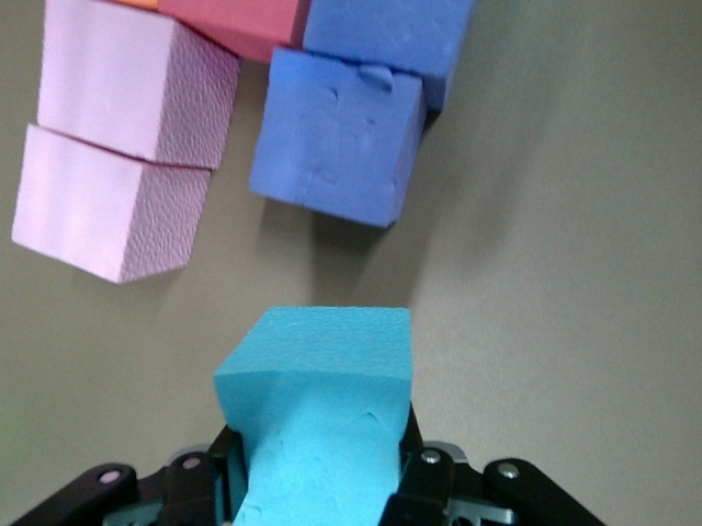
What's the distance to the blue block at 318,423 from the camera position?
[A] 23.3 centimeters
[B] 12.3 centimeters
[B] 12.3 centimeters
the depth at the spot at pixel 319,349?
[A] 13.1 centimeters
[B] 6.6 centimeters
[A] 13.1 centimeters
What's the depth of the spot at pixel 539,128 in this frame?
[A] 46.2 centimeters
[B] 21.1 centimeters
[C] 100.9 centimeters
[B] 21.1 centimeters
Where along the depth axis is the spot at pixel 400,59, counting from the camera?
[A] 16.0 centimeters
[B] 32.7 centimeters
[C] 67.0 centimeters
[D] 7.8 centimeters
[A] 16.0 centimeters
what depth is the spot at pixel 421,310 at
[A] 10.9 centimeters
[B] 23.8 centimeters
[B] 23.8 centimeters
